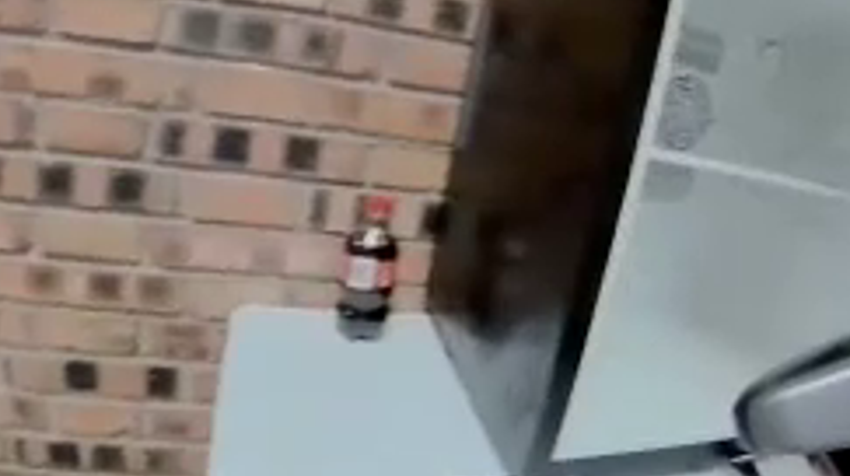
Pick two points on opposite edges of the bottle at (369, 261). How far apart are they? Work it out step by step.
Physical size ≈ 15.1 cm
Edge pixels: (360, 338), (377, 196)
Size in the image = √((377 − 360)² + (338 − 196)²) = 143 px
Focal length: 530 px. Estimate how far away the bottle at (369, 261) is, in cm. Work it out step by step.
Depth = focal length × physical size / size in the image = 530 × 15.1 / 143 = 56.0 cm
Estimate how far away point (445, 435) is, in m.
0.420
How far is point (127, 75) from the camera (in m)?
0.478
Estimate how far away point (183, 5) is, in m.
0.478
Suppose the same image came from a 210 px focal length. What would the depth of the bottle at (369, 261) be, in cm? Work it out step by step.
Depth = focal length × physical size / size in the image = 210 × 15.1 / 143 = 22.2 cm
